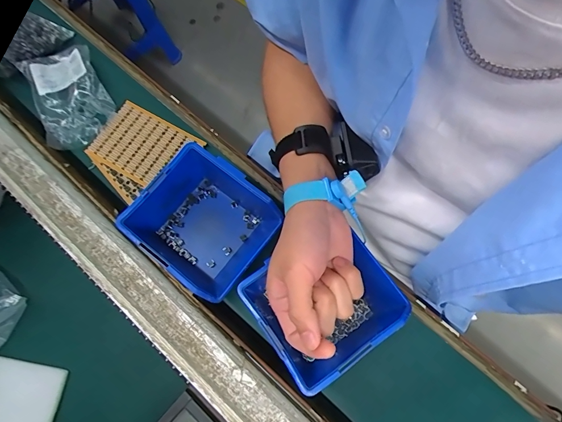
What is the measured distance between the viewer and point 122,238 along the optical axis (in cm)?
35.8

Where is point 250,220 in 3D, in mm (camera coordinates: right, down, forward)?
(-36, 12, 419)

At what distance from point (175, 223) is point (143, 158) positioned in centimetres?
9.4

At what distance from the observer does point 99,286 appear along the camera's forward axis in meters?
0.352

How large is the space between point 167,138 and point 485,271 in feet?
1.236

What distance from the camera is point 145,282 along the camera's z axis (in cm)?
34.3

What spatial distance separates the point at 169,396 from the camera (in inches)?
15.88

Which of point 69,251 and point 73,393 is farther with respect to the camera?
point 73,393

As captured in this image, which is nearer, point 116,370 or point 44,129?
point 116,370

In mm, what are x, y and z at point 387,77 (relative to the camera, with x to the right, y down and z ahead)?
(77, -97, 257)

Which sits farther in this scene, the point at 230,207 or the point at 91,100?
the point at 91,100

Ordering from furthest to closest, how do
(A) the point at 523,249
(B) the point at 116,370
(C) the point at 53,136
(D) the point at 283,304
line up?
(C) the point at 53,136 > (B) the point at 116,370 > (D) the point at 283,304 > (A) the point at 523,249

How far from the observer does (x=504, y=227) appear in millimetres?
224

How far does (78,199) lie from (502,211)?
1.238ft

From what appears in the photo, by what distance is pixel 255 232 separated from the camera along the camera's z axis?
0.417 m

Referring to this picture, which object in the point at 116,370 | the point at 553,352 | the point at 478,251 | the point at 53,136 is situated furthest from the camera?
the point at 553,352

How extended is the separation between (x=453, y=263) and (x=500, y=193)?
0.225 feet

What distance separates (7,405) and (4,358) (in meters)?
0.054

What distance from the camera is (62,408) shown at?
424 millimetres

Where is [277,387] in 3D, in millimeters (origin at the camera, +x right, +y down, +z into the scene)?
(-3, 159, 318)

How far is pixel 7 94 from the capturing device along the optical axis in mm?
455

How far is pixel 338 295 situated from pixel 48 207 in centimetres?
30.8

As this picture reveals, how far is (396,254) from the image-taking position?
410 millimetres
